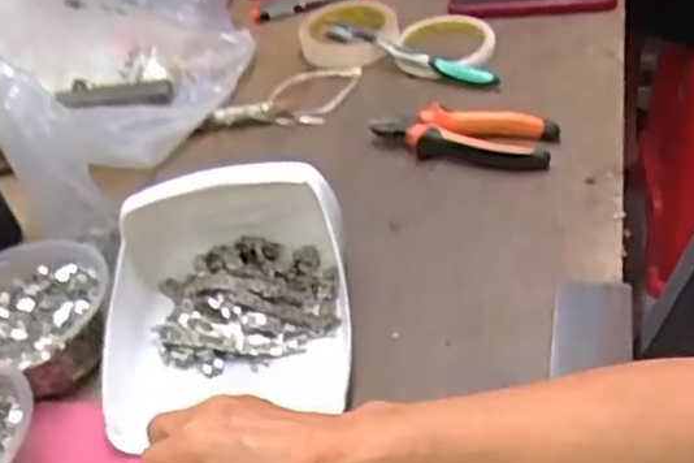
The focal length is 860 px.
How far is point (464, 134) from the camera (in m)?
0.694
